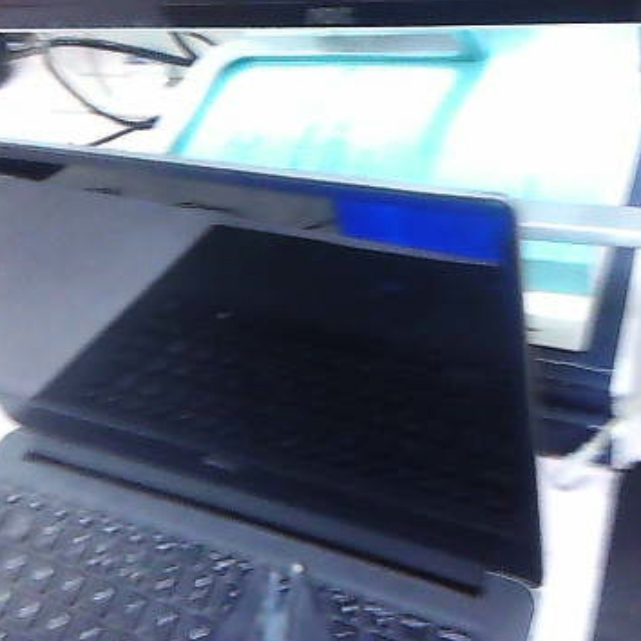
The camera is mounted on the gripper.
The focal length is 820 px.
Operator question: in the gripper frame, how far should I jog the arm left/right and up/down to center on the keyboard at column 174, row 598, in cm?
left: 8.7 centimeters, then down: 26.5 centimeters
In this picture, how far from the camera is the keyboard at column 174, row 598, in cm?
about 39.7 centimeters
